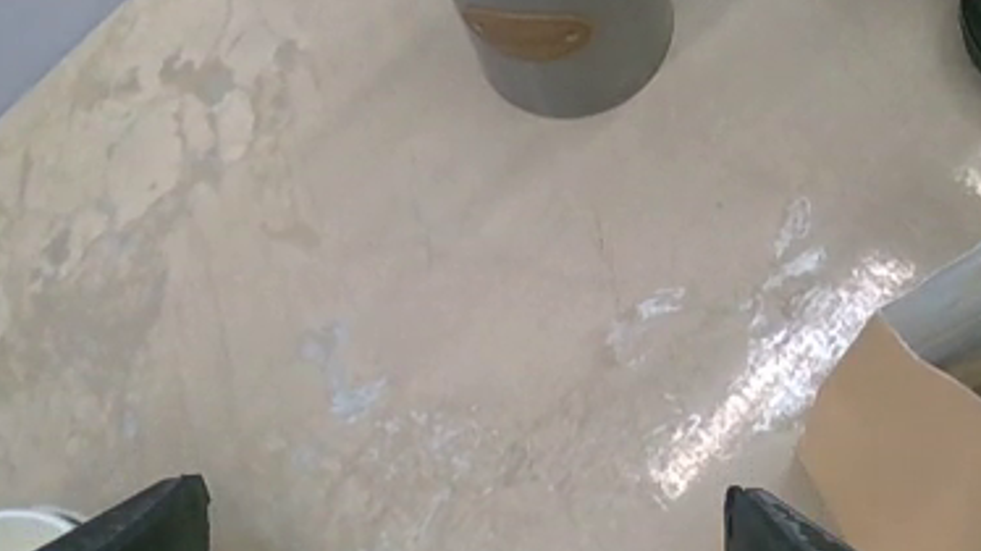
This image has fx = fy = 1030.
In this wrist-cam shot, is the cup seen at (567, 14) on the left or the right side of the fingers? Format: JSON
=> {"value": "right"}
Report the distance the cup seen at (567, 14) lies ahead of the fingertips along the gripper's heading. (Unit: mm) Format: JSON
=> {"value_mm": 309}
